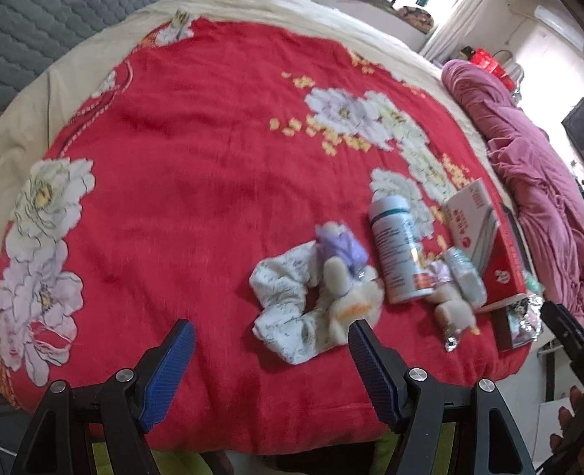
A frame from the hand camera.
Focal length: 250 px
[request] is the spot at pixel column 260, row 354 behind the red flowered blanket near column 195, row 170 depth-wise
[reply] no
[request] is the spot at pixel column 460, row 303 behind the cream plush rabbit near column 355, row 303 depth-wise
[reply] yes
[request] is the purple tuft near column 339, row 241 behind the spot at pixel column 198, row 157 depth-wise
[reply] no
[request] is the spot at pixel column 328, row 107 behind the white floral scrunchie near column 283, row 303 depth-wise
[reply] yes
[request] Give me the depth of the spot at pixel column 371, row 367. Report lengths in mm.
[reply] 87 mm
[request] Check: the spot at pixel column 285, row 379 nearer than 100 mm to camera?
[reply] no
